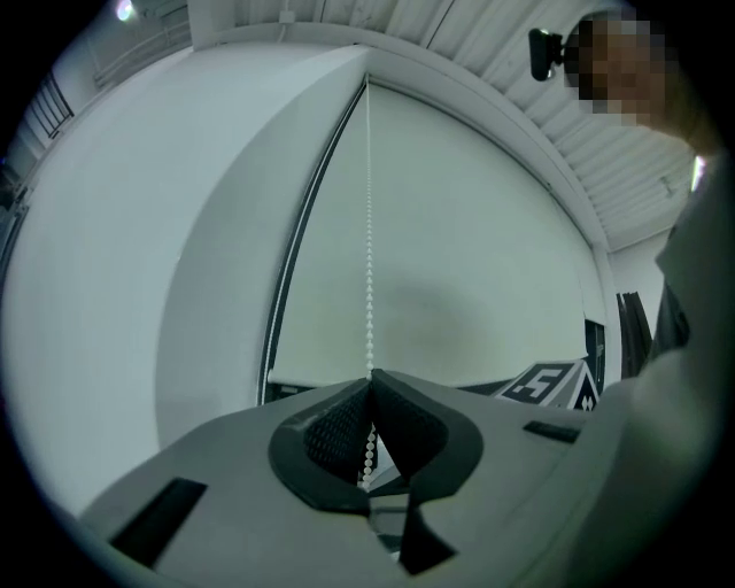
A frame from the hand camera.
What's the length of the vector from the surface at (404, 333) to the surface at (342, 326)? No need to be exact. The distance is about 12 centimeters.
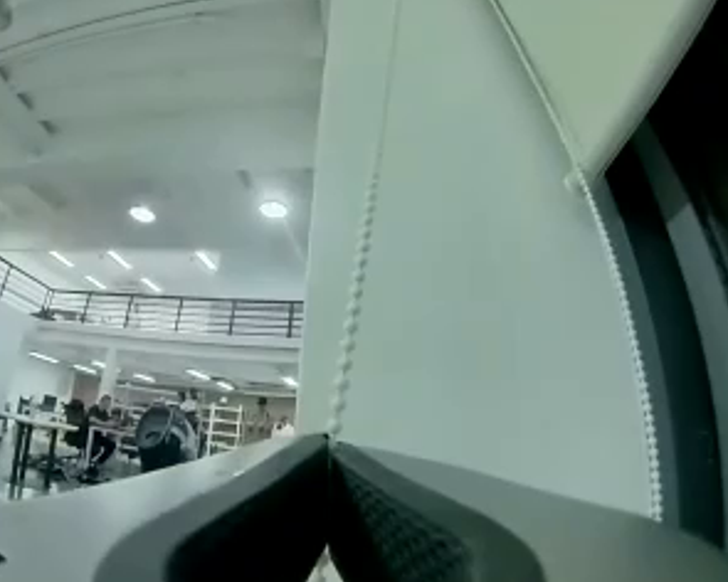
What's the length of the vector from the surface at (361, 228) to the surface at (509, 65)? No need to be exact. The distance is about 26 centimeters.
